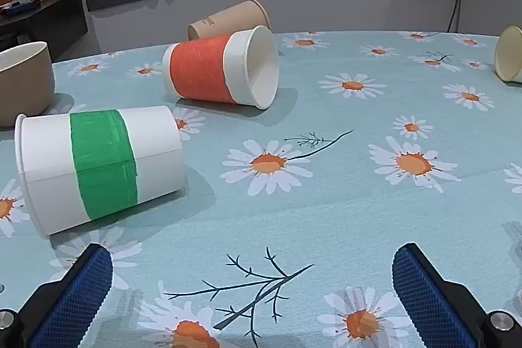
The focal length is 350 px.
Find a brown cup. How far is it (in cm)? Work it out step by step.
Location: (243, 16)
Edges: (190, 24), (266, 12)
Apparent span = √((266 − 190)² + (24 − 12)²) = 77 px
Actual span ≈ 9.2 cm
Distance from the camera = focal length × actual span / apparent span = 350 × 9.2 / 77 = 41.8 cm
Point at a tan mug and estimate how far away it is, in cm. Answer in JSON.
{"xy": [10, 85], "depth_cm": 27.8}
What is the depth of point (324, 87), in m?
0.34
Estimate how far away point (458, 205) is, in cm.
19.2
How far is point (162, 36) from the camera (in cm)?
99.4
